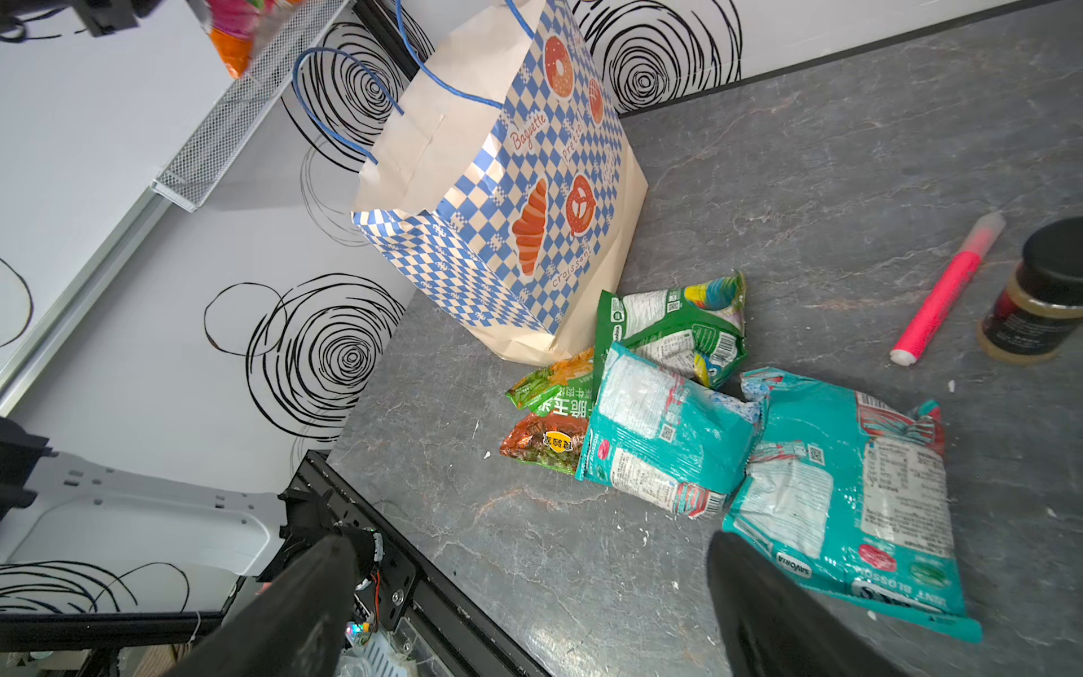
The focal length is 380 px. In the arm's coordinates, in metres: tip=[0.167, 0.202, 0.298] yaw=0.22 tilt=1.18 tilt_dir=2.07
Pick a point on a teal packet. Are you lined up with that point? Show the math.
Teal packet: pixel (840, 504)
Where the gripper would land if lowered vertically: (737, 600)
Error right in the picture ≈ 0.085 m
Error up in the picture ≈ 0.048 m
Picture right, in the arm's axes = (cos(yaw), sin(yaw)) = (cos(0.22), sin(0.22)) = (0.976, 0.218)
Picture up, in the arm's axes = (-sin(yaw), cos(yaw)) = (-0.218, 0.976)
Move = error right · picture right + error up · picture up = 0.085 · (0.976, 0.218) + 0.048 · (-0.218, 0.976) = (0.072, 0.065) m
New position = tip + move = (0.167, 0.202) + (0.072, 0.065) = (0.239, 0.267) m
Distance to move = √(0.072² + 0.065²) = 0.097 m
Lined up (within 0.02 m)? 0.097 ≥ 0.02, so no
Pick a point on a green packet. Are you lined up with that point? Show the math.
Green packet: pixel (682, 328)
Where the gripper would land if lowered vertically: (737, 600)
Error right in the picture ≈ 0.022 m, after correcting for the viewing angle (in raw pixels, the point is left of the landing spot)
Error up in the picture ≈ 0.197 m
Picture right, in the arm's axes = (cos(yaw), sin(yaw)) = (cos(0.22), sin(0.22)) = (0.976, 0.218)
Picture up, in the arm's axes = (-sin(yaw), cos(yaw)) = (-0.218, 0.976)
Move = error right · picture right + error up · picture up = 0.022 · (0.976, 0.218) + 0.197 · (-0.218, 0.976) = (-0.021, 0.197) m
New position = tip + move = (0.167, 0.202) + (-0.021, 0.197) = (0.146, 0.399) m
Distance to move = √((-0.021)² + 0.197²) = 0.198 m
Lined up (within 0.02 m)? 0.198 ≥ 0.02, so no
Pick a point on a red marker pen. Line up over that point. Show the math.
Red marker pen: pixel (960, 269)
Where the gripper would land if lowered vertically: (737, 600)
Error right in the picture ≈ 0.224 m
Error up in the picture ≈ 0.194 m
Picture right, in the arm's axes = (cos(yaw), sin(yaw)) = (cos(0.22), sin(0.22)) = (0.976, 0.218)
Picture up, in the arm's axes = (-sin(yaw), cos(yaw)) = (-0.218, 0.976)
Move = error right · picture right + error up · picture up = 0.224 · (0.976, 0.218) + 0.194 · (-0.218, 0.976) = (0.176, 0.238) m
New position = tip + move = (0.167, 0.202) + (0.176, 0.238) = (0.343, 0.440) m
Distance to move = √(0.176² + 0.238²) = 0.296 m
Lined up already (within 0.02 m)? 0.296 ≥ 0.02, so no
